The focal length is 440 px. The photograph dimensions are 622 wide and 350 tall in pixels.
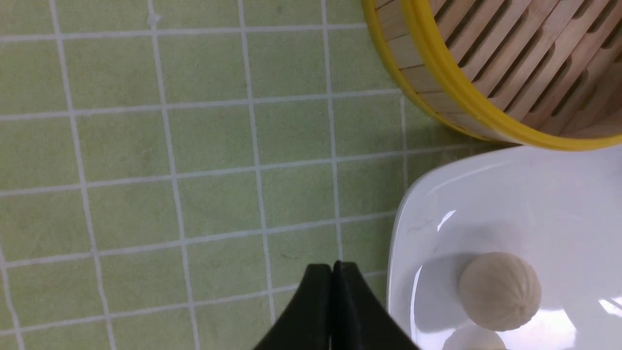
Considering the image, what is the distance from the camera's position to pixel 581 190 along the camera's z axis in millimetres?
309

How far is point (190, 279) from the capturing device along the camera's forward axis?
0.875 ft

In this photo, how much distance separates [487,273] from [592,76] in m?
0.141

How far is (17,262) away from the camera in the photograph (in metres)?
0.245

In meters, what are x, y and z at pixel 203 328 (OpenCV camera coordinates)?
(-0.068, 0.092, 0.273)

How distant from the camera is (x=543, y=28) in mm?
264

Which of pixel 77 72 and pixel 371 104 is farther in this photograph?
pixel 371 104

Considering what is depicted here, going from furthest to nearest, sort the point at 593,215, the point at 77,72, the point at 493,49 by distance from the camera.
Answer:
the point at 593,215, the point at 493,49, the point at 77,72

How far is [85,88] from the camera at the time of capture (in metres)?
0.239

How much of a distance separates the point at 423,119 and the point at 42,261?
0.242m

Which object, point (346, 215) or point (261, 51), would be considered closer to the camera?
point (261, 51)

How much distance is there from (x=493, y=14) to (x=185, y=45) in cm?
18.2

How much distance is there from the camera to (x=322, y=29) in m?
0.261

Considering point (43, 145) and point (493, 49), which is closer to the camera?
point (43, 145)

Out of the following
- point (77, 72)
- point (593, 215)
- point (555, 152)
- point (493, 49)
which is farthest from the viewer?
point (593, 215)

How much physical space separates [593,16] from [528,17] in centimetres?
4.5

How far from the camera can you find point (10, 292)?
246mm

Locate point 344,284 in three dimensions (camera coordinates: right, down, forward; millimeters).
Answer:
(7, 24, 100)

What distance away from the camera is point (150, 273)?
0.857ft

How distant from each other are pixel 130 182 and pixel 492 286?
226 mm

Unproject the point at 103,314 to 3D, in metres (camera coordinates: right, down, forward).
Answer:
(-0.123, 0.079, 0.259)

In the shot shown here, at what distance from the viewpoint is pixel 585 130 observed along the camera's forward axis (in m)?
0.276

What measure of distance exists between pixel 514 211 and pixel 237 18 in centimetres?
21.8
